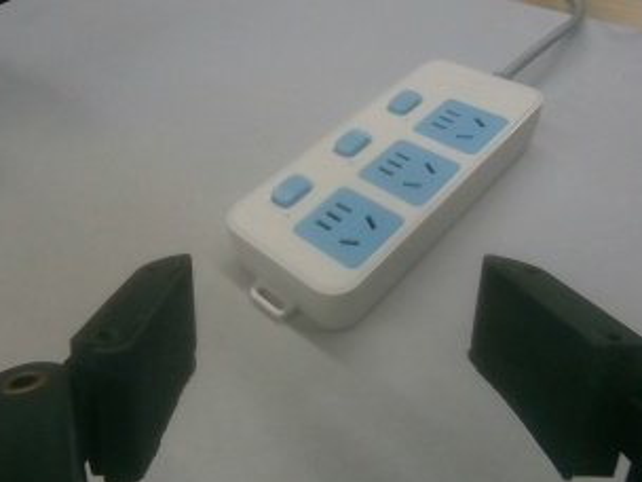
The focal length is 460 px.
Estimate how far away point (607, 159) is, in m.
0.243
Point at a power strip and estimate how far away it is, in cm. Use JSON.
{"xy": [341, 220], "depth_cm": 19.3}
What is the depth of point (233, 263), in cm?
22.4
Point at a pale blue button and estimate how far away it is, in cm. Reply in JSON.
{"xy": [406, 100], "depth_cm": 24.1}
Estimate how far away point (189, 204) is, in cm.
25.3
